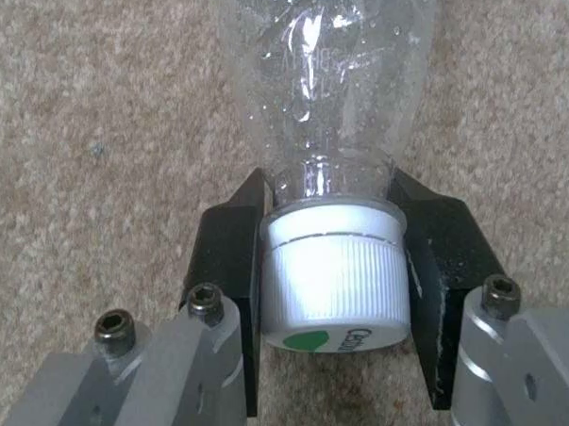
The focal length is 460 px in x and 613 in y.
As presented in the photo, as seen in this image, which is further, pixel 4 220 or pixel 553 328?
pixel 4 220

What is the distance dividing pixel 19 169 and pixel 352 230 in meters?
0.116

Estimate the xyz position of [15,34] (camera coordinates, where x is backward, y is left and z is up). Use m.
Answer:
(-0.167, 0.100, 0.050)

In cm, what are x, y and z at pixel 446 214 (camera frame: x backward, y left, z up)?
(-10.6, -3.8, 0.0)

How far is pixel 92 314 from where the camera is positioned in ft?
0.458

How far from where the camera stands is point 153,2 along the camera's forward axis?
0.167 metres

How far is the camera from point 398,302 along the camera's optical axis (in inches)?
4.07

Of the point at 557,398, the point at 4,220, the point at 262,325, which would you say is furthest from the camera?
the point at 4,220

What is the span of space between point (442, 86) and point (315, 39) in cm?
6.5

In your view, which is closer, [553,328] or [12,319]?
[553,328]

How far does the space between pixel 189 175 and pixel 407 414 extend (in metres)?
0.086

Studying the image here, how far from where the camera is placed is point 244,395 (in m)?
0.093

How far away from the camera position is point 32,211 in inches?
5.86

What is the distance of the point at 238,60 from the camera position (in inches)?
4.56

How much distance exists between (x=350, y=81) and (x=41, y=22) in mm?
126

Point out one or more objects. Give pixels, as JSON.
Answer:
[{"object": "small clear bottle", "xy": [327, 25]}]

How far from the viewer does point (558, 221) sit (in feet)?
0.461

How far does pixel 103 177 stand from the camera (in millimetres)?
151
